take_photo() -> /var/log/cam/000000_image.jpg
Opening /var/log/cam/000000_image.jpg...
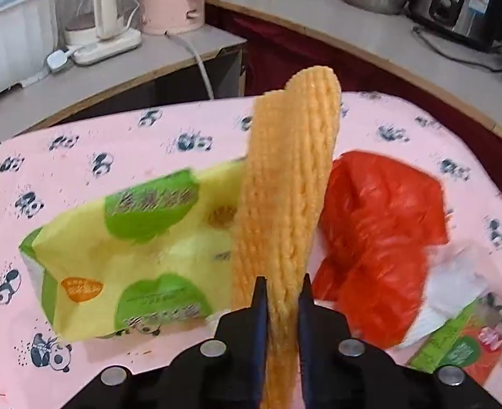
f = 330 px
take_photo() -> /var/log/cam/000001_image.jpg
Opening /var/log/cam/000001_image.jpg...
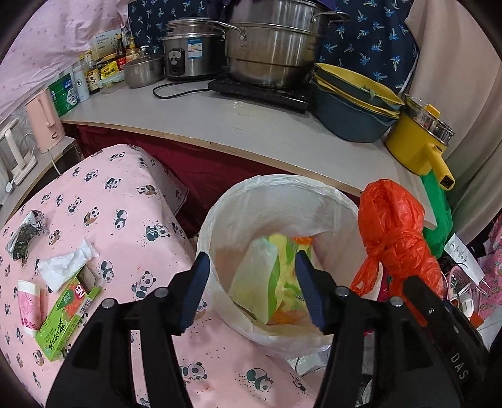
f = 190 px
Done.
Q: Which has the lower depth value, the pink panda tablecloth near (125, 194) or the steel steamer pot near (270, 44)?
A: the pink panda tablecloth
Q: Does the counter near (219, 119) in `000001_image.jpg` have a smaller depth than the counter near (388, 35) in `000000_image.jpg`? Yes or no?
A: yes
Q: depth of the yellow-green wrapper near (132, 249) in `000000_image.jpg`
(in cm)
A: about 16.4cm
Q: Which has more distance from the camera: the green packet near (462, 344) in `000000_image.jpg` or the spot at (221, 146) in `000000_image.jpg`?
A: the spot at (221, 146) in `000000_image.jpg`
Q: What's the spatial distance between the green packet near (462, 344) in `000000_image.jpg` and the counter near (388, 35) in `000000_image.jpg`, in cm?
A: about 56.1cm
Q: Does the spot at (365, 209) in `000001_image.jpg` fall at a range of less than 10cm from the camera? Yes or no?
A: no
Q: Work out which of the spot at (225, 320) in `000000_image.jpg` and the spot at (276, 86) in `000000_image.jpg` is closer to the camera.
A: the spot at (225, 320) in `000000_image.jpg`
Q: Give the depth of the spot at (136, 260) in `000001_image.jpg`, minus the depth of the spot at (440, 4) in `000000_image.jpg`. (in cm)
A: -32.7cm
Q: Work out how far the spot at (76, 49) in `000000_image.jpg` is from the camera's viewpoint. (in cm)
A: about 49.8cm
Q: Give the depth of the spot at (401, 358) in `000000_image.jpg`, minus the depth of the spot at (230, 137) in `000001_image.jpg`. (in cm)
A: -16.3cm
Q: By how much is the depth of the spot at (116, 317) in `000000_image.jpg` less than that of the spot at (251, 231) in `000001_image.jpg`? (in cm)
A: 20.2cm
